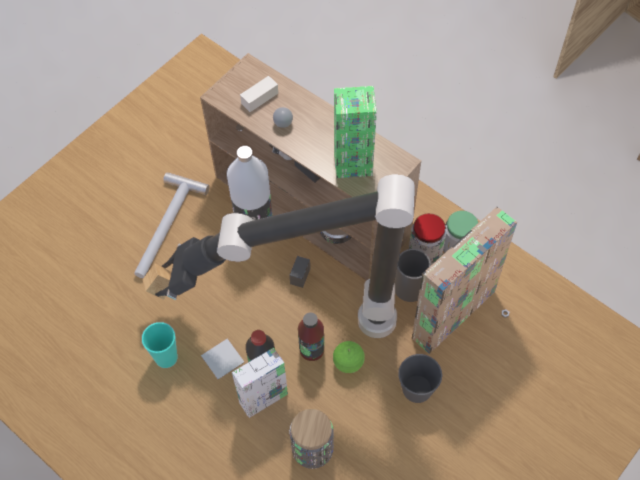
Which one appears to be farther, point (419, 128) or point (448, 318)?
point (419, 128)

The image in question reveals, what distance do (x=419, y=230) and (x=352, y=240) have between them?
0.624ft

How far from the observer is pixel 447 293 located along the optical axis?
1.842 m

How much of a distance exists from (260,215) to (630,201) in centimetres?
153.5

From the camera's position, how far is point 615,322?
6.887ft

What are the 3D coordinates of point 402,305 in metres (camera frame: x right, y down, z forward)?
(0.186, 0.148, 2.127)

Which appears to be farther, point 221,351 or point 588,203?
point 588,203

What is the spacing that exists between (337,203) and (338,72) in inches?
69.86

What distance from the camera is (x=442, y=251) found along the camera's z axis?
215.7 cm

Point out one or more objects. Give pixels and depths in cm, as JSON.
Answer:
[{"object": "box", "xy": [462, 279], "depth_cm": 185.6}, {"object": "tile", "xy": [222, 359], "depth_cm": 206.5}]

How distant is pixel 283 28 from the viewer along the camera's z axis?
11.536ft

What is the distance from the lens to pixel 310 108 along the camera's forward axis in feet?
6.633

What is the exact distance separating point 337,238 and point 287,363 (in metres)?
0.317

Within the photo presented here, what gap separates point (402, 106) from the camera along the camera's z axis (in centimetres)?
332.5

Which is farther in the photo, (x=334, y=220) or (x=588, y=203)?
(x=588, y=203)

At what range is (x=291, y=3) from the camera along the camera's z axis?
3.579 m

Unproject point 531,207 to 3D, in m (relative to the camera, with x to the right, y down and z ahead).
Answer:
(0.696, -0.107, 3.108)

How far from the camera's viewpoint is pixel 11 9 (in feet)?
11.756
